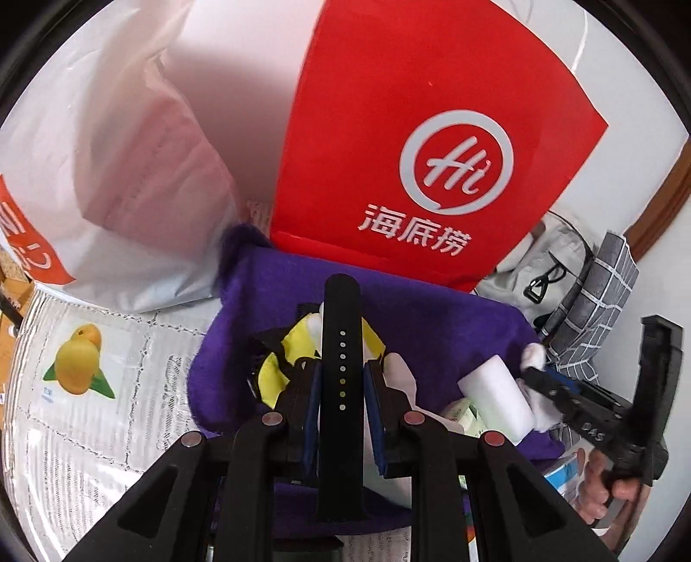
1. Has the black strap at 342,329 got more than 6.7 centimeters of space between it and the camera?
yes
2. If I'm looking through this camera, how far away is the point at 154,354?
about 16.9 centimeters
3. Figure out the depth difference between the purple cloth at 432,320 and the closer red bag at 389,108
about 13.8 centimeters
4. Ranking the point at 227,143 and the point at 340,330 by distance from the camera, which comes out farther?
the point at 227,143
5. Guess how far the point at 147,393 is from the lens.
about 15.2 centimeters
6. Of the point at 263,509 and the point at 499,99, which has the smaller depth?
the point at 263,509
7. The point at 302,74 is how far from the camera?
about 10.5 centimeters
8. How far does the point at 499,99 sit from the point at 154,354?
about 30.0 centimeters
